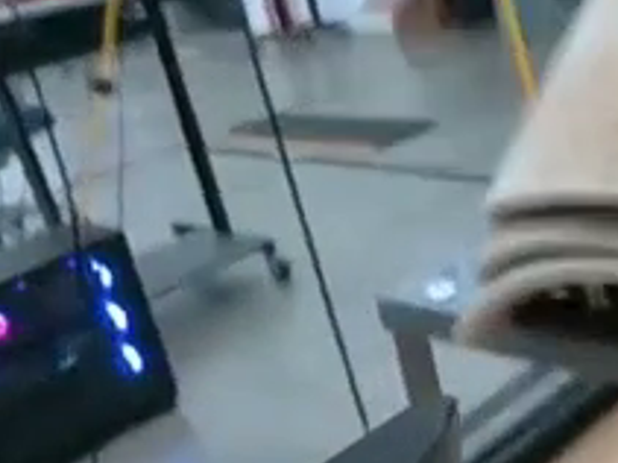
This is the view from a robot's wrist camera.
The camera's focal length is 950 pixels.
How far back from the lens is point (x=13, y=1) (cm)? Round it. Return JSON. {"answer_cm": 278}
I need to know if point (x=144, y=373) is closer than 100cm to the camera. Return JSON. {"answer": false}
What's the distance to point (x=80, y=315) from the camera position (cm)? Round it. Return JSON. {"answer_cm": 239}
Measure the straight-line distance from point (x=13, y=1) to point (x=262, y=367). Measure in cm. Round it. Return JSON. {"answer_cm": 116}
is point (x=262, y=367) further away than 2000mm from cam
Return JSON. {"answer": true}
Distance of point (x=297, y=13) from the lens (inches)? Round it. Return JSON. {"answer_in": 256}
